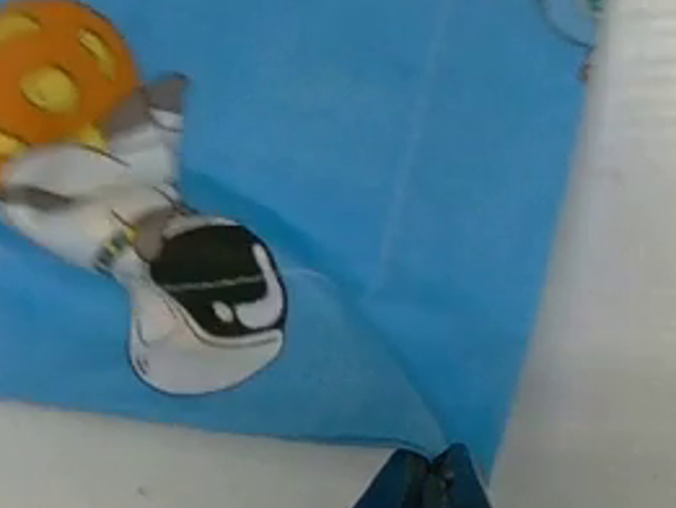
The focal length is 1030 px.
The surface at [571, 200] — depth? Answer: Somewhere near 19.9 centimeters.
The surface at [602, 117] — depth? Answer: Somewhere near 19.7 centimeters.
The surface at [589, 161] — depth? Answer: Somewhere near 19.8 centimeters.
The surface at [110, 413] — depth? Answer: Somewhere near 22.3 centimeters.
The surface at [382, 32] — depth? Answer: Somewhere near 20.0 centimeters.
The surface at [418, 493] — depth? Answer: Somewhere near 11.9 centimeters.
